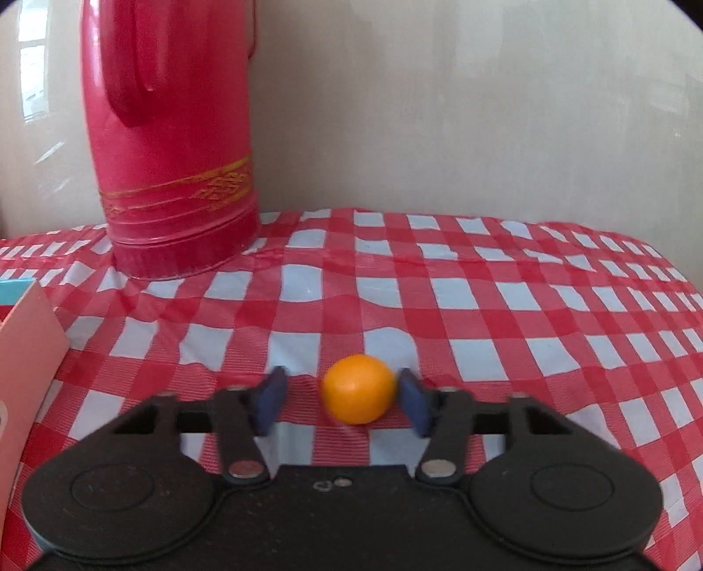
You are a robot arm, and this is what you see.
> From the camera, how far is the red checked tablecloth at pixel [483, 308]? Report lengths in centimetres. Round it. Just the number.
21
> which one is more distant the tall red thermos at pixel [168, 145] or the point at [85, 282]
point at [85, 282]
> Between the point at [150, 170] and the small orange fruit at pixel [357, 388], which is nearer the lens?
small orange fruit at pixel [357, 388]
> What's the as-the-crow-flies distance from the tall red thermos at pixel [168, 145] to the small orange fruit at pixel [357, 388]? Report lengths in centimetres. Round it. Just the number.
19
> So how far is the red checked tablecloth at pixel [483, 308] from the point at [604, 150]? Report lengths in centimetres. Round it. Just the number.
32
